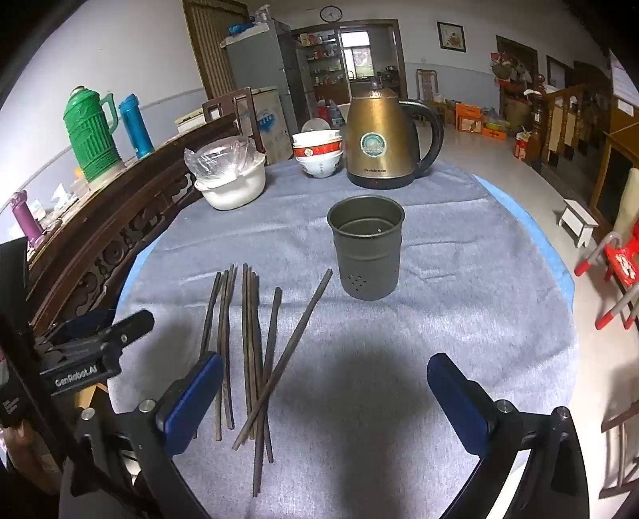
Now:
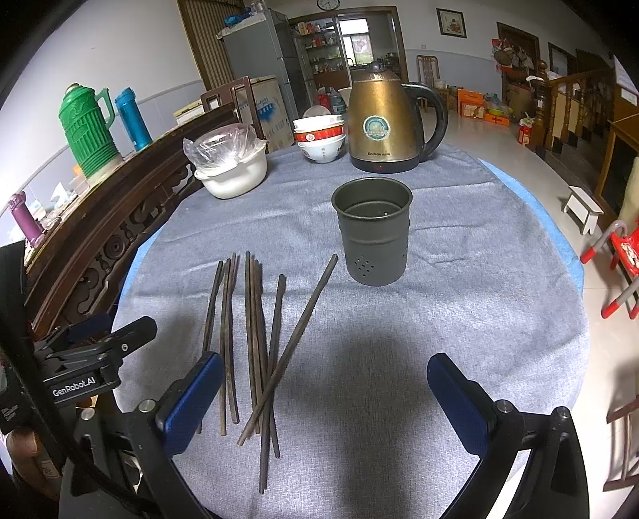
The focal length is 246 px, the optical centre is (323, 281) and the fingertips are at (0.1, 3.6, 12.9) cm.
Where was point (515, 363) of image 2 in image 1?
[503, 374]
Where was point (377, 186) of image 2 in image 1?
[371, 204]
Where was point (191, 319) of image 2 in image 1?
[188, 327]
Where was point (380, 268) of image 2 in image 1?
[372, 283]
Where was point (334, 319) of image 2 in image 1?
[328, 331]
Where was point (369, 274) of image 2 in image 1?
[361, 289]
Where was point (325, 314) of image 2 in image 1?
[319, 326]
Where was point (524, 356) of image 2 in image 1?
[512, 368]
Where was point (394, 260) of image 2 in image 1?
[386, 275]
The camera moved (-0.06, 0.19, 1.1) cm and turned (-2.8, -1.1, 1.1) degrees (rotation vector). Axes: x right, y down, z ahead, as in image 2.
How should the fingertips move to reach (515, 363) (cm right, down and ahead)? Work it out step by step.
Same point in image 1: (503, 374)
Lens distortion: too large to triangulate
Depth ≈ 18.3 cm
Right of the camera ≈ 19.5 cm
Down from the camera ≈ 8.3 cm
From the fingertips = (right, down, depth) - fingertips = (19.5, 8.3, 18.3) - (0.1, 3.6, 12.9) = (19.4, 4.7, 5.4) cm
Is that point where the fingertips would close? no
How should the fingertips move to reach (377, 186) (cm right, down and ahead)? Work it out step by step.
Same point in image 1: (371, 204)
Lens distortion: small
Corrected for the turn = (371, 204) rotated by (2.8, 1.1, -1.1) degrees = (375, 189)
Shift in y = 189 - 186 = 3 px, too small to triangulate
Depth ≈ 25.1 cm
Right of the camera ≈ 5.9 cm
Down from the camera ≈ -10.4 cm
From the fingertips = (right, down, depth) - fingertips = (5.9, -10.4, 25.1) - (0.1, 3.6, 12.9) = (5.8, -14.0, 12.2) cm
Is that point where the fingertips would close? no
